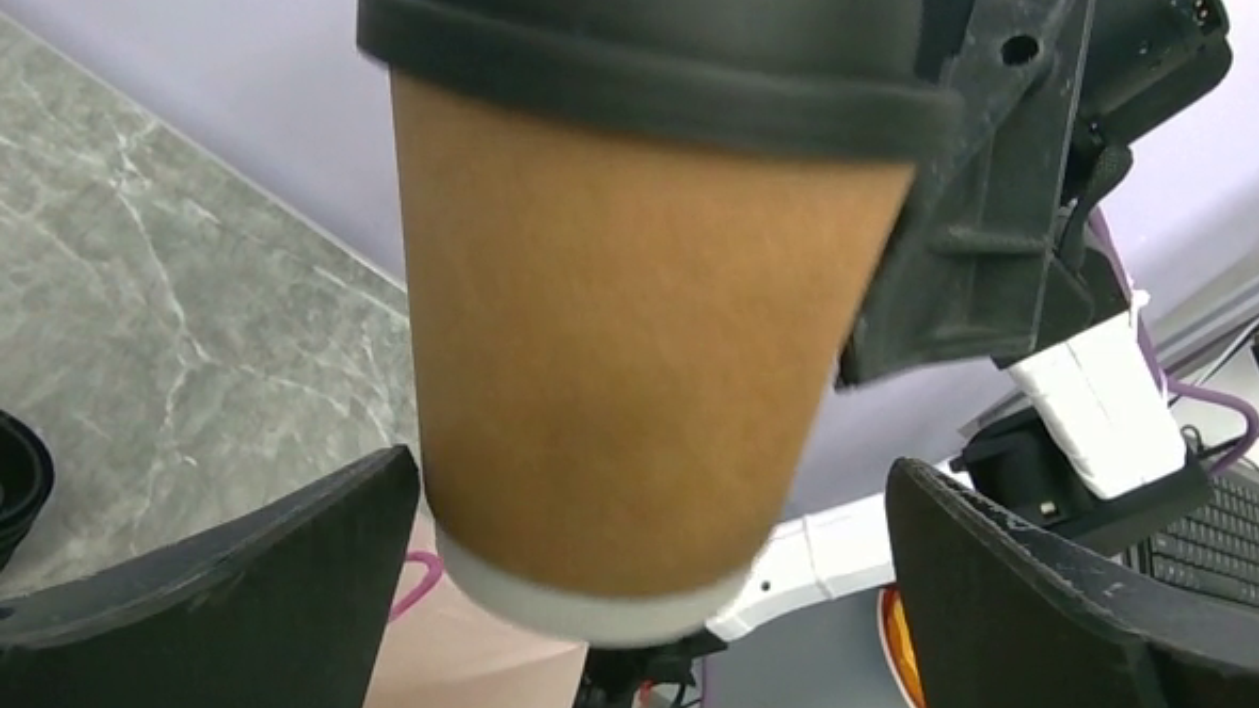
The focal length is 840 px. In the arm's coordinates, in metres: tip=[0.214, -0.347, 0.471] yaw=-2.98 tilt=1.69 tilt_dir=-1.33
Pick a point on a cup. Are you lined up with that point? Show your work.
Cup: at (662, 133)
Where the gripper would land if it went straight down: (646, 473)
Offset right in the picture ≈ -0.039 m
Offset up in the picture ≈ -0.015 m (measured in the arm's xy plane; from this camera angle, the point appears above the landing spot)
Picture right, in the arm's axes = (cos(yaw), sin(yaw)) = (cos(-2.98), sin(-2.98)) = (-0.987, -0.161)
Picture up, in the arm's axes = (-sin(yaw), cos(yaw)) = (0.161, -0.987)
Move = offset right × picture right + offset up × picture up = -0.039 × (-0.987, -0.161) + (-0.015) × (0.161, -0.987) = (0.036, 0.021) m
Target = tip + move = (0.214, -0.347) + (0.036, 0.021) = (0.250, -0.326) m
Distance to move = √(0.036² + 0.021²) = 0.042 m
Lined up (within 0.02 m)? 0.042 ≥ 0.02, so no
